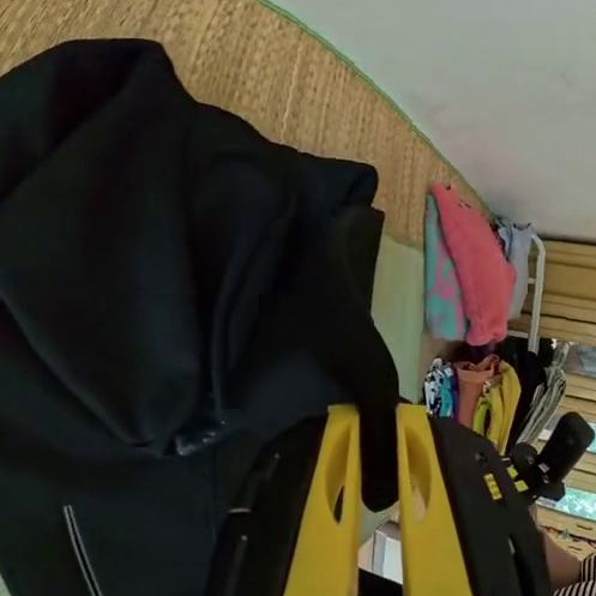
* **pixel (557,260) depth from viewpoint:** 1263 mm.
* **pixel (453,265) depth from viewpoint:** 763 mm.
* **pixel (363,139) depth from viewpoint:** 579 mm.
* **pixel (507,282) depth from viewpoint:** 771 mm.
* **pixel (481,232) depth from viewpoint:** 764 mm.
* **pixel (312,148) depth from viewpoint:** 491 mm.
